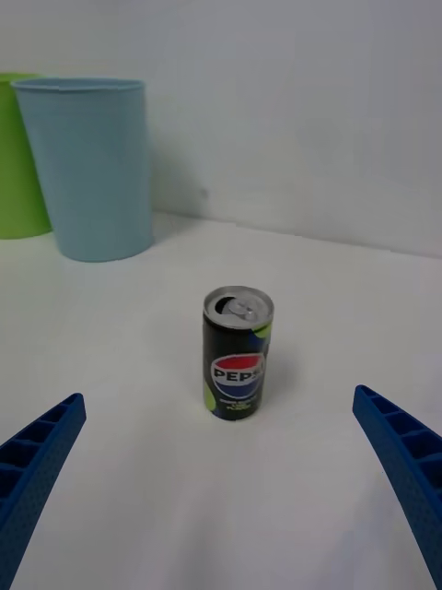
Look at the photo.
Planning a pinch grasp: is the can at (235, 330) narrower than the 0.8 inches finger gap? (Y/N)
N

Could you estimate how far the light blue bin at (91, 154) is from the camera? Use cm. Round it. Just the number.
44

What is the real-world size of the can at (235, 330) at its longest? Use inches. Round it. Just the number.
4

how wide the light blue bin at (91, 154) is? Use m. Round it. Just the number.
0.15

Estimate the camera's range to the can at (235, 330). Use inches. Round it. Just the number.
10

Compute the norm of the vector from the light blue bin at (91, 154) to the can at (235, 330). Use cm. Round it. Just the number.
33

